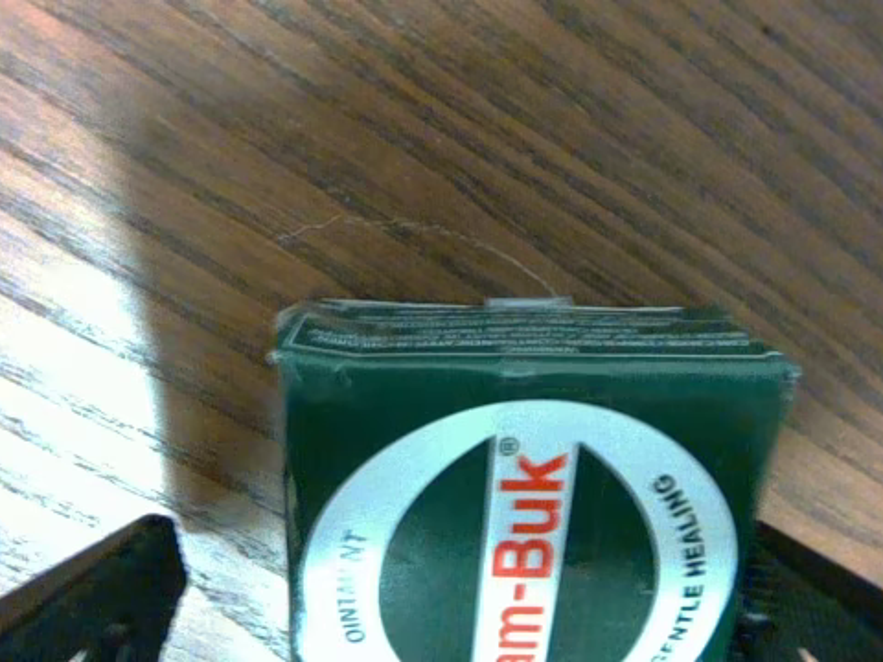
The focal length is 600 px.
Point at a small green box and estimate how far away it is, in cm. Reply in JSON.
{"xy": [528, 438], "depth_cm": 6.9}
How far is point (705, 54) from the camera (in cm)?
8.0
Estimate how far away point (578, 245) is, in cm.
8.8
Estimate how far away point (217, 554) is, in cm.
10.5
